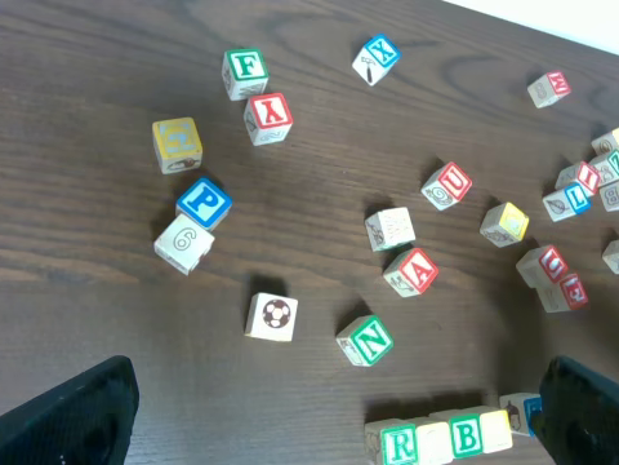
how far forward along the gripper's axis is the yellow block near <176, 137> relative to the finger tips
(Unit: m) 0.240 metres
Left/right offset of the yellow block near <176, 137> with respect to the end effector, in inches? left by 4.7 inches
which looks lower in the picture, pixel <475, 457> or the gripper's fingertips pixel <475, 457>
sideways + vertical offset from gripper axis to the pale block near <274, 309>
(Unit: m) left by 0.045 metres and down by 0.111 metres
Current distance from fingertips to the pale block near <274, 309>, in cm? 21.5 centimetres
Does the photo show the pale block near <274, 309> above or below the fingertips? above
